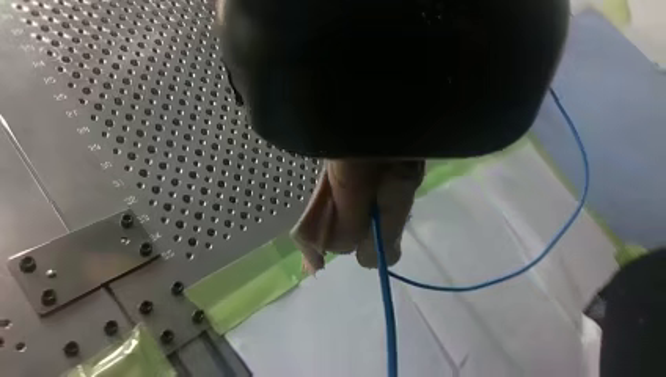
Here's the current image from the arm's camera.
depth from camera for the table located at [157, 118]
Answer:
47.9 centimetres.
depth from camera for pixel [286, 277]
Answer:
46.3 centimetres.
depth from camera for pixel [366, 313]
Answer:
49.2 centimetres.
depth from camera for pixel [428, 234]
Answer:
59.1 centimetres.
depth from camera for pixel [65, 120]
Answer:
43.2 centimetres.
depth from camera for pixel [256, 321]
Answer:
43.0 centimetres.
